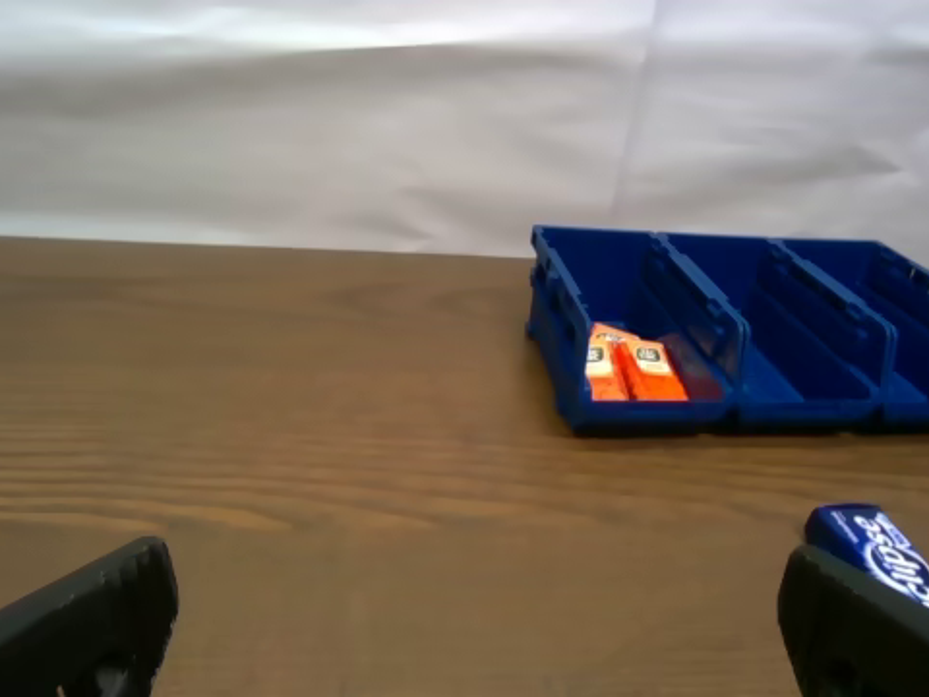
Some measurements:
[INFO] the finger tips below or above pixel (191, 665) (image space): above
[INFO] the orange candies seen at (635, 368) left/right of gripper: right
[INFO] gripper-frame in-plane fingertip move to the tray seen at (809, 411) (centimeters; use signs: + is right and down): 19.7, 13.3
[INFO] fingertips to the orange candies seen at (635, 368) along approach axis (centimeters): 29.8
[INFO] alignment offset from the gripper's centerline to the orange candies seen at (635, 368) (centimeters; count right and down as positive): 9.3, 12.1
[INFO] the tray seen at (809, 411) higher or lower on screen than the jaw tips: higher
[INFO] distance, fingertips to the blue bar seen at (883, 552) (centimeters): 29.0
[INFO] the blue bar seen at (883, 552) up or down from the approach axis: down
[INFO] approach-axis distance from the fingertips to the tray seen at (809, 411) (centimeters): 27.2
